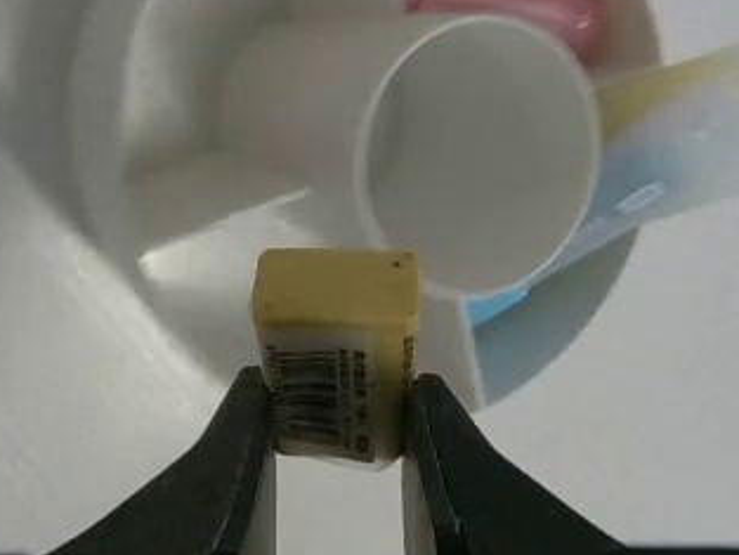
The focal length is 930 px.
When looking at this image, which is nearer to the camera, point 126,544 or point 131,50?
point 126,544

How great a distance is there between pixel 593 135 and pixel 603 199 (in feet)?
0.06

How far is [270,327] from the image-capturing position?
0.393 ft

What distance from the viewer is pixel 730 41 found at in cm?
38.2

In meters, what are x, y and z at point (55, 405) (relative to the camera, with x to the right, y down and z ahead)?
(-0.099, 0.040, 0.291)

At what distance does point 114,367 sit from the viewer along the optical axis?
0.973 feet

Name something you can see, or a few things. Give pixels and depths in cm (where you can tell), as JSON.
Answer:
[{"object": "white bowl", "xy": [102, 105]}, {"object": "yellow stick", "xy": [709, 83], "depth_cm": 21.5}, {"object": "pink stick", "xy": [508, 1]}, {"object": "tan eraser block", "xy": [336, 320], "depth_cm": 11.8}]

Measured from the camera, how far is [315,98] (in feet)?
0.68

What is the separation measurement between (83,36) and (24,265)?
0.230ft

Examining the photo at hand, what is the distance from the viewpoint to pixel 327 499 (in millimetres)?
347

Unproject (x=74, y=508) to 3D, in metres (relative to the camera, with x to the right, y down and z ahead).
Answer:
(-0.096, 0.075, 0.302)

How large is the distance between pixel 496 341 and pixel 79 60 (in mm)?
143

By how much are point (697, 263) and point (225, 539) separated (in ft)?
1.19

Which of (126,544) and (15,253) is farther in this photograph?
(15,253)

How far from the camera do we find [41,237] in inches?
10.86

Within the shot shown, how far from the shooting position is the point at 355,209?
19.2 cm

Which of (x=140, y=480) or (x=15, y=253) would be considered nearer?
(x=15, y=253)

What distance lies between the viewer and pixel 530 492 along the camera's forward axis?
9.3cm
